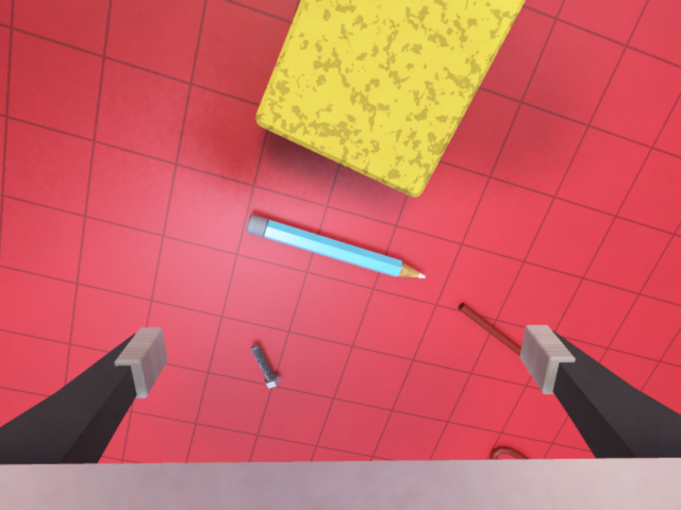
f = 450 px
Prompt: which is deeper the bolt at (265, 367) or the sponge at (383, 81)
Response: Farther: the bolt

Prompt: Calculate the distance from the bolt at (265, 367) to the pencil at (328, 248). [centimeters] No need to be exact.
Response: It's about 8 centimeters.

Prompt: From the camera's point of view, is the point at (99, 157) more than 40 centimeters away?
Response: no

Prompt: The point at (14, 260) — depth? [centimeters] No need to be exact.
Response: It's about 22 centimeters away.

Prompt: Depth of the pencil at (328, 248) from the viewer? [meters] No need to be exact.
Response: Its depth is about 0.22 meters.

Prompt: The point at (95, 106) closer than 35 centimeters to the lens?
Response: yes

